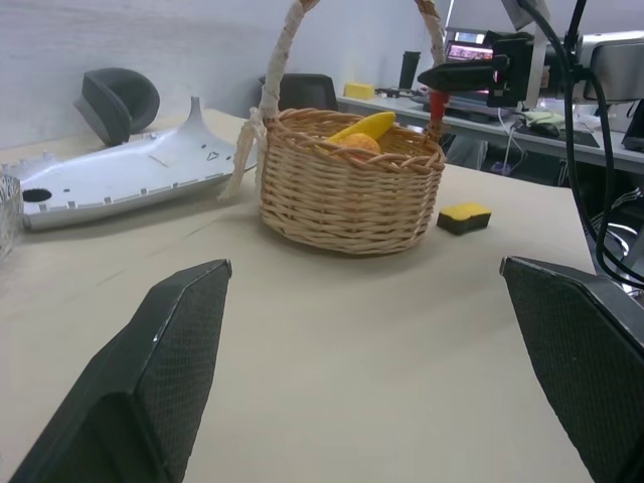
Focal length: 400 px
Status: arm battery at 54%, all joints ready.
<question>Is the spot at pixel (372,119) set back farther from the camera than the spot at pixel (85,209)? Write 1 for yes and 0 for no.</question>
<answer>1</answer>
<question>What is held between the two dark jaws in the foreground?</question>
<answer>Nothing is held between them; the jaws are open and empty.</answer>
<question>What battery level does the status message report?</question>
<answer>54%</answer>
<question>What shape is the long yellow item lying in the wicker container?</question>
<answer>It is long and curved, like a banana.</answer>
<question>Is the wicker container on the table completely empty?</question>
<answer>No, it isn't empty.</answer>
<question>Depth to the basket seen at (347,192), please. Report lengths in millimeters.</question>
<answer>Depth: 361 millimeters.</answer>
